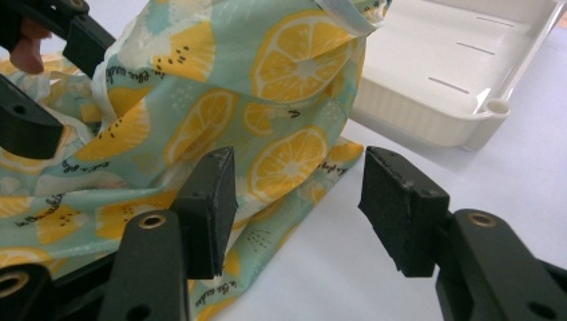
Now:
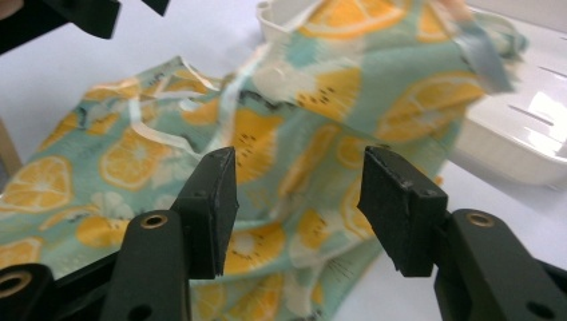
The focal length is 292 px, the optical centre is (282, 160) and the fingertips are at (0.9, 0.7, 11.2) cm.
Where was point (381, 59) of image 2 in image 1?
[227, 8]
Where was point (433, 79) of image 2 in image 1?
[288, 23]
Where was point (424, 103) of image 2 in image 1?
[292, 51]
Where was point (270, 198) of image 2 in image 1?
[158, 166]
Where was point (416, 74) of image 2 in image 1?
[266, 18]
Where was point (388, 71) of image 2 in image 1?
[237, 19]
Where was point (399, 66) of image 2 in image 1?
[245, 12]
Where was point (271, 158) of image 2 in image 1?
[145, 125]
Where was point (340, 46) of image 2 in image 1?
[190, 3]
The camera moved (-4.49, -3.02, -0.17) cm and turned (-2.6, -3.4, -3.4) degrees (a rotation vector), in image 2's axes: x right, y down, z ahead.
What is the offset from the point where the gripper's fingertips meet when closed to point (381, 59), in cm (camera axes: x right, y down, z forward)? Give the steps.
In image 1: (227, 8)
Lens distortion: small
Corrected for the turn = (227, 8) rotated by (2.6, 3.4, 3.4) degrees = (253, -10)
Parallax in x = 253 - 381 = -128 px
Pixels from centre = 253 - 282 = -29 px
Depth = (focal length · move right - pixels from centre · move ahead) / parallax = (292 · (-4.49) - (-29) · (-0.17)) / (-128) = (-1311.08 - 4.93) / (-128) = -1316.01 / (-128) = 10.3 cm
Right of the camera = (x - centre x) · depth / focal length = (381 - 282) · 10.3 / 292 = 3.5 cm
Down from the camera = (y - centre y) · depth / focal length = (59 - 160) · 10.3 / 292 = -3.6 cm
From the fingertips = (right, down, depth) - fingertips = (3.5, -3.6, 10.3) - (0.9, 0.7, 11.2) = (2.6, -4.3, -0.9) cm
Between the fingers? no
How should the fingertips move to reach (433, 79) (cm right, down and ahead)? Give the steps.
In image 1: (288, 23)
Lens distortion: small
Corrected for the turn = (288, 23) rotated by (2.6, 3.4, 3.4) degrees = (314, 7)
Parallax in x = 314 - 433 = -119 px
Pixels from centre = 314 - 282 = 32 px
Depth = (focal length · move right - pixels from centre · move ahead) / parallax = (292 · (-4.49) - 32 · (-0.17)) / (-119) = (-1311.08 - (-5.44)) / (-119) = -1305.64 / (-119) = 11.0 cm
Right of the camera = (x - centre x) · depth / focal length = (433 - 282) · 11.0 / 292 = 5.7 cm
Down from the camera = (y - centre y) · depth / focal length = (79 - 160) · 11.0 / 292 = -3.1 cm
From the fingertips = (right, down, depth) - fingertips = (5.7, -3.1, 11.0) - (0.9, 0.7, 11.2) = (4.8, -3.8, -0.2) cm
Between the fingers? no
